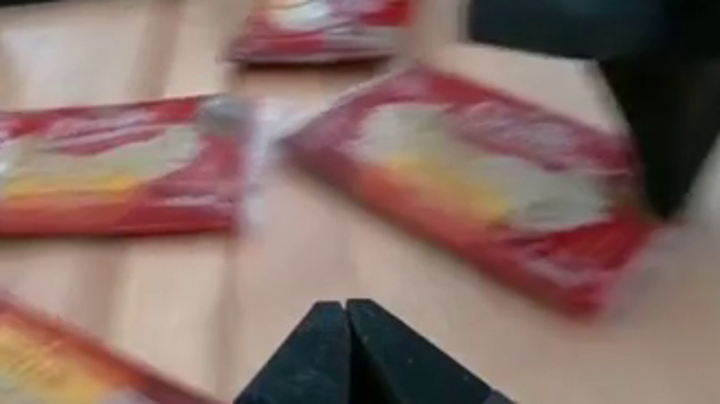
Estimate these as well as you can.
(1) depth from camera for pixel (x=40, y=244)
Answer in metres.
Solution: 0.297 metres.
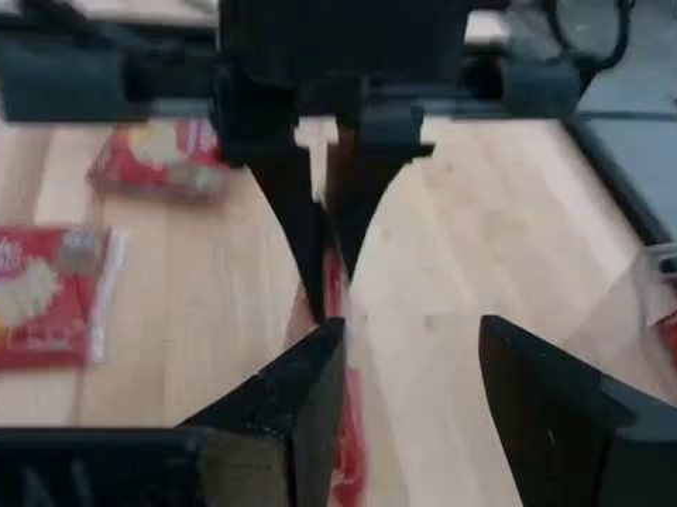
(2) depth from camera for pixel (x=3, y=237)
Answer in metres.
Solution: 0.325 metres.
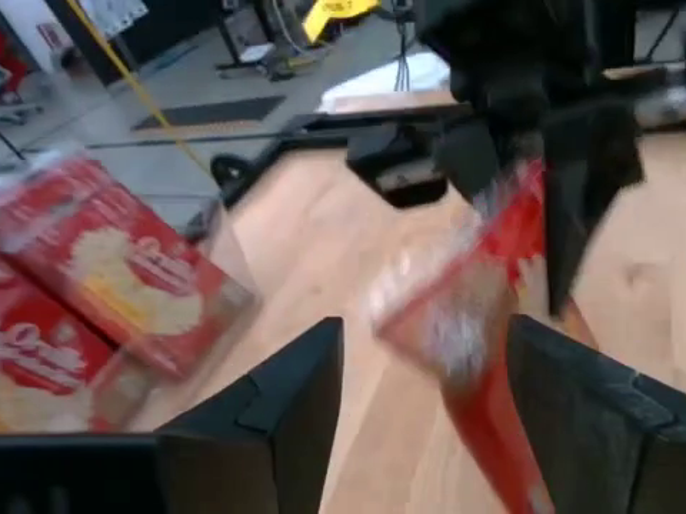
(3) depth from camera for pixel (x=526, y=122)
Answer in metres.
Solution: 0.190 metres.
